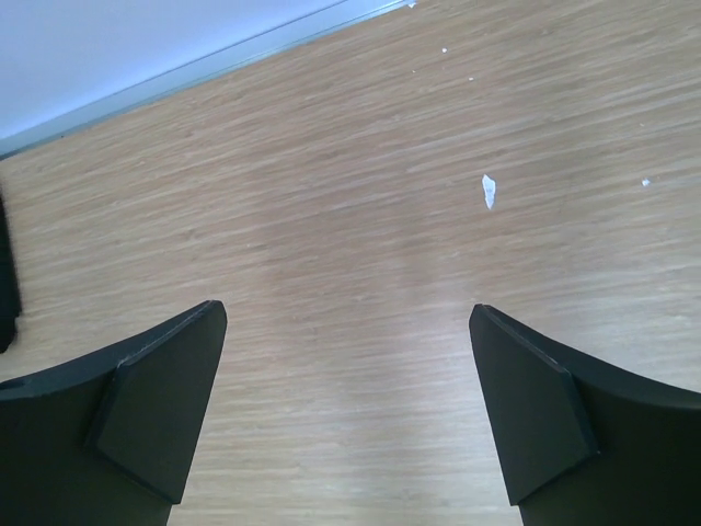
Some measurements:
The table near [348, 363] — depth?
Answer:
16.0 in.
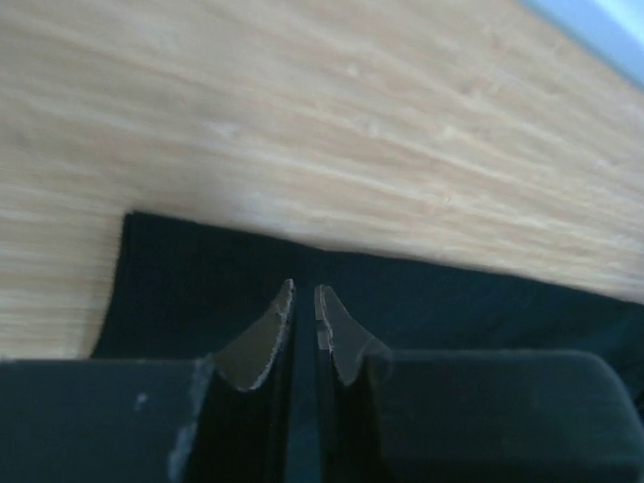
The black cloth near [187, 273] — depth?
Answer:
6.2 in.
